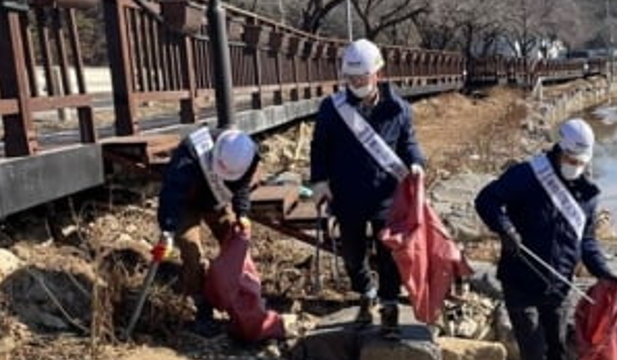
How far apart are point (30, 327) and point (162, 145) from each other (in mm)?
1945

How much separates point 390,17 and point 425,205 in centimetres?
3173

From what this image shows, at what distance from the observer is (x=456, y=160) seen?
17024 millimetres

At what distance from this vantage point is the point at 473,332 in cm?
624

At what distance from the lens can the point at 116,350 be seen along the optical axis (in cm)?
482

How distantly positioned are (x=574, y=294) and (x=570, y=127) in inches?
38.0

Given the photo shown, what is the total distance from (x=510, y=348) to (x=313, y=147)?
6.26 feet

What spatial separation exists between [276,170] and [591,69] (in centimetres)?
6329

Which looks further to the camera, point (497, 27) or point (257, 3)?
point (497, 27)

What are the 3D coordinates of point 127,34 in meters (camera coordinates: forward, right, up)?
(6.94, -1.33, 1.08)

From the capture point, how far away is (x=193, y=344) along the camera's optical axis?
5265mm

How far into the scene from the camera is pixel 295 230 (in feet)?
21.5

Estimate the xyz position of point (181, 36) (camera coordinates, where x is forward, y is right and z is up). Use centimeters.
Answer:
(871, -118, 134)

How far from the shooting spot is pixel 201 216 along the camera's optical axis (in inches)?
222

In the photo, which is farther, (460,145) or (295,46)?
(460,145)

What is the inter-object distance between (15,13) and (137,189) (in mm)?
2246

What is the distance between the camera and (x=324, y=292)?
641cm

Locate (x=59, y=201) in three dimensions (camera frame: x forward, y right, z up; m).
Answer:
(6.33, -1.66, -0.14)

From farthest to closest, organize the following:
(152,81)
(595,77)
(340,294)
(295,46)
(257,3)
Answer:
(595,77) > (257,3) > (295,46) > (152,81) > (340,294)

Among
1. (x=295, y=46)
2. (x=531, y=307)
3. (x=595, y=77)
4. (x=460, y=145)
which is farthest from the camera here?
(x=595, y=77)

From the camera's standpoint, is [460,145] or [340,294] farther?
[460,145]

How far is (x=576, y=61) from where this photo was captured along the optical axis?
2818 inches

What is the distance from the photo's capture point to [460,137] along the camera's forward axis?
2256cm
